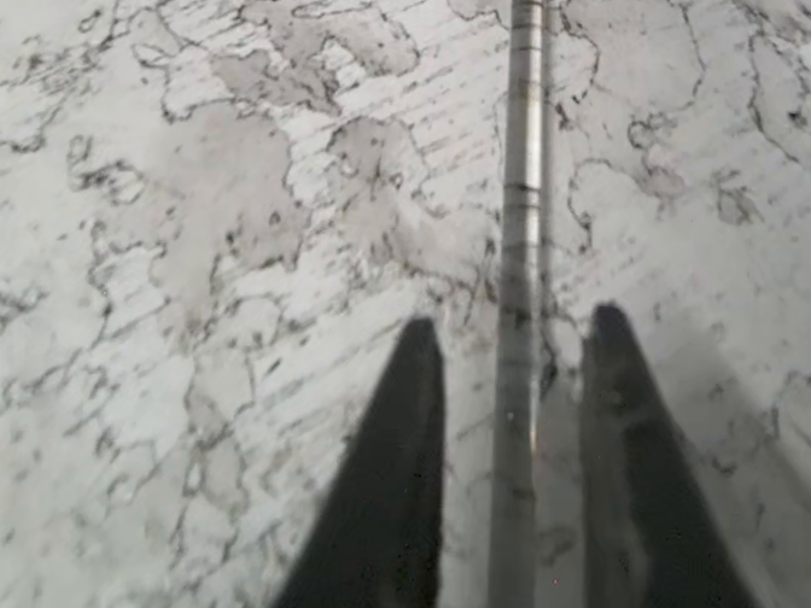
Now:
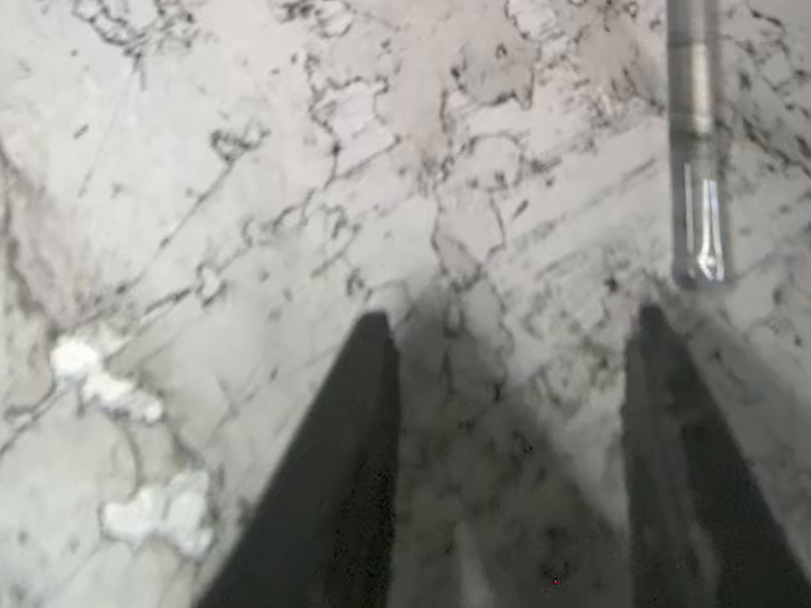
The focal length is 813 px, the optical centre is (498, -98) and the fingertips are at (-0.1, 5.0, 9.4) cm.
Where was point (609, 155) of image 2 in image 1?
[361, 315]
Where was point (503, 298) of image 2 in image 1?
[245, 456]
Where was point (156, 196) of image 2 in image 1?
out of view
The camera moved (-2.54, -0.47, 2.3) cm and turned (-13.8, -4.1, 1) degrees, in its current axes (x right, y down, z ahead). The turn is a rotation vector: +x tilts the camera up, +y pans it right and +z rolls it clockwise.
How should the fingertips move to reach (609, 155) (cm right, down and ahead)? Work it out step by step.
In image 1: (361, 315)
Lens distortion: small
With the camera's turn undone = (361, 315) rotated by (13.8, 4.1, -1) degrees = (434, 91)
Shift in x = 434 − 609 = -175 px
Pixels from centre = 434 − 498 = -64 px
Depth = (focal length × move right − pixels from centre × move ahead) ÷ shift = (813 × (-2.54) − (-64) × 2.3) ÷ (-175) = (-2065.02 − (-147.2)) ÷ (-175) = -1917.82 ÷ (-175) = 11.0 cm
Right of the camera ≈ 1.5 cm
Down from the camera ≈ 3.2 cm
Offset = (right, down, depth) − fingertips = (1.5, 3.2, 11.0) − (-0.1, 5.0, 9.4) = (1.6, -1.8, 1.6) cm
Would the fingertips close on that exact spot? no
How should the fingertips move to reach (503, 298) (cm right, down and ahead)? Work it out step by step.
In image 1: (245, 456)
Lens distortion: small
With the camera's turn undone = (245, 456) rotated by (13.8, 4.1, -1) degrees = (340, 202)
Shift in x = 340 − 503 = -163 px
Pixels from centre = 340 − 498 = -158 px
Depth = (focal length × move right − pixels from centre × move ahead) ÷ shift = (813 × (-2.54) − (-158) × 2.3) ÷ (-163) = (-2065.02 − (-363.4)) ÷ (-163) = -1701.62 ÷ (-163) = 10.4 cm
Right of the camera ≈ 0.1 cm
Down from the camera ≈ 4.8 cm
Offset = (right, down, depth) − fingertips = (0.1, 4.8, 10.4) − (-0.1, 5.0, 9.4) = (0.2, -0.2, 1.0) cm
Would the fingertips close on that exact spot? maybe
